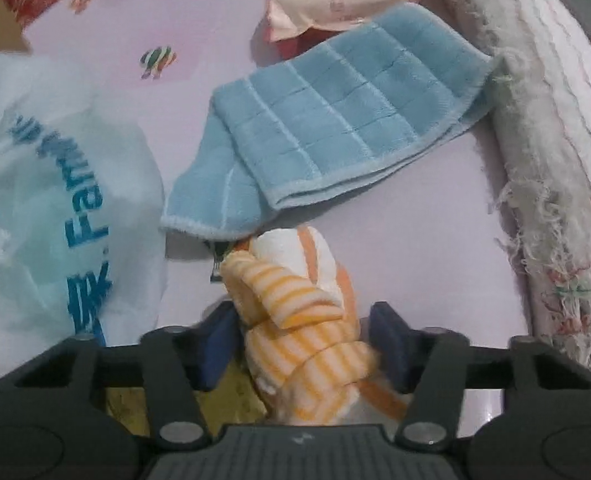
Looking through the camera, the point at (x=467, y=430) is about 14.4 cm away.
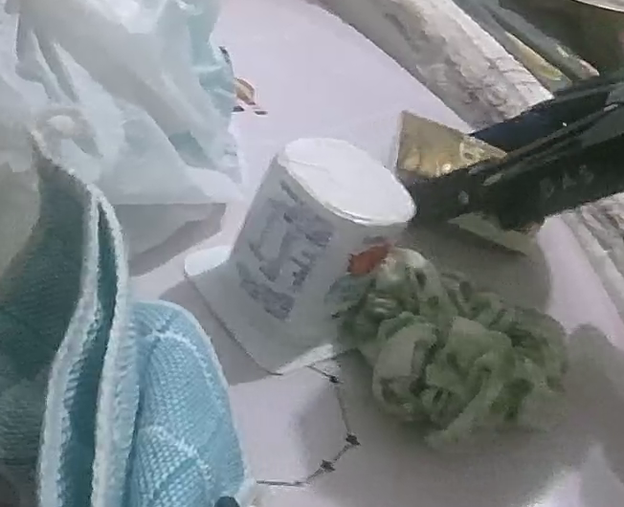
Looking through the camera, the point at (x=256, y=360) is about 24.2 cm away.
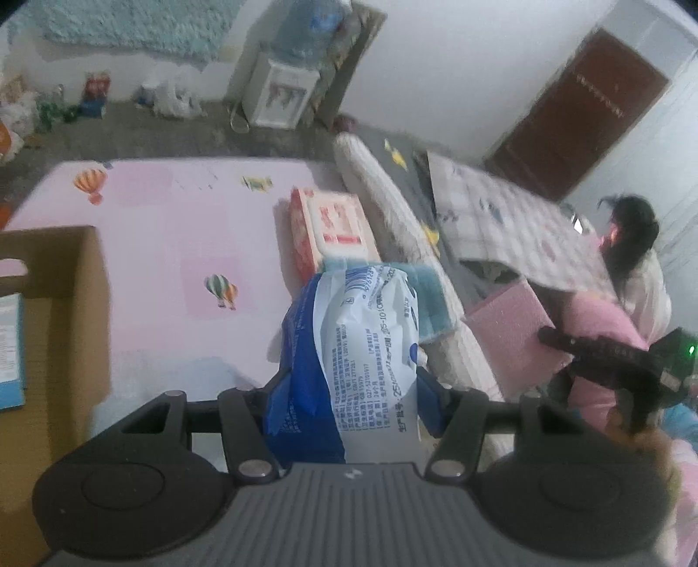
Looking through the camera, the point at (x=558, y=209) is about 90.0 cm away.
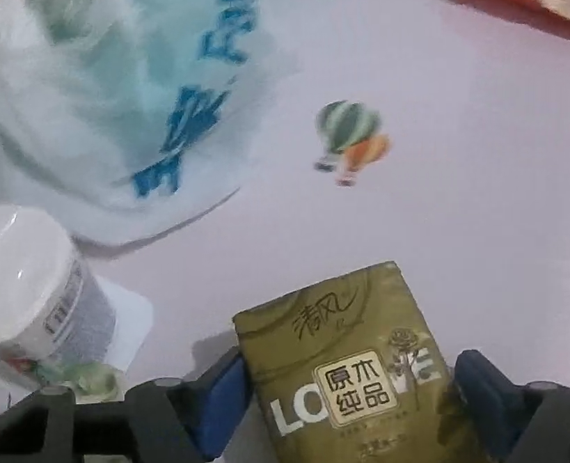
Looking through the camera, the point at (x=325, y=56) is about 28.1 cm away.
